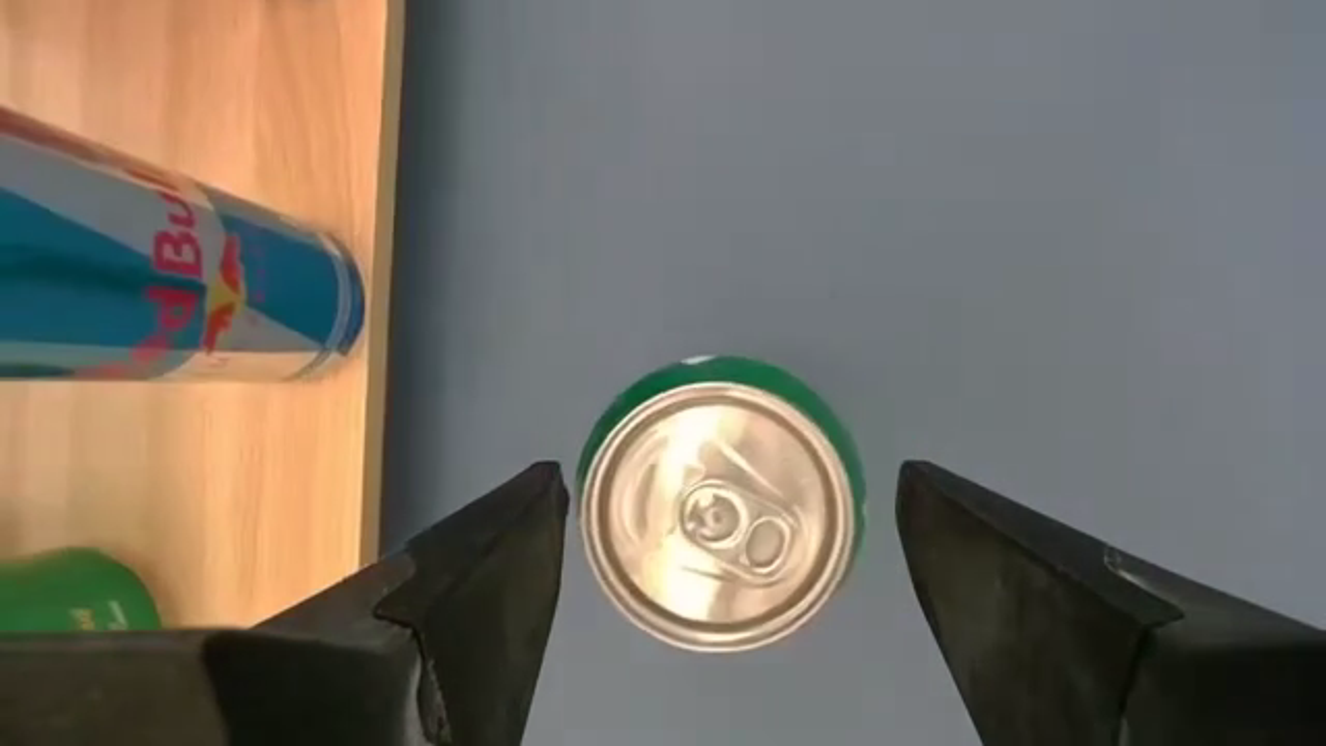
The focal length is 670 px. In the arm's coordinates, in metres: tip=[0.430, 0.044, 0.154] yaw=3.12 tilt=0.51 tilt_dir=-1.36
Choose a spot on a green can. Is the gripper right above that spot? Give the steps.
Green can: at (71, 591)
Spot straight below the gripper: (733, 495)
Gap right in the picture: about -0.196 m
Gap up in the picture: about -0.030 m
Picture right, in the arm's axes = (cos(yaw), sin(yaw)) = (cos(3.12), sin(3.12)) = (-1.000, 0.022)
Picture up, in the arm's axes = (-sin(yaw), cos(yaw)) = (-0.022, -1.000)
Move = gap right * picture right + gap up * picture up = -0.196 * (-1.000, 0.022) + (-0.030) * (-0.022, -1.000) = (0.197, 0.026) m
Goal = tip + move = (0.430, 0.044) + (0.197, 0.026) = (0.627, 0.070) m
Distance to move = sqrt(0.197^2 + 0.026^2) = 0.199 m
Lined up (within 0.02 m)? 0.199 >= 0.02, so no
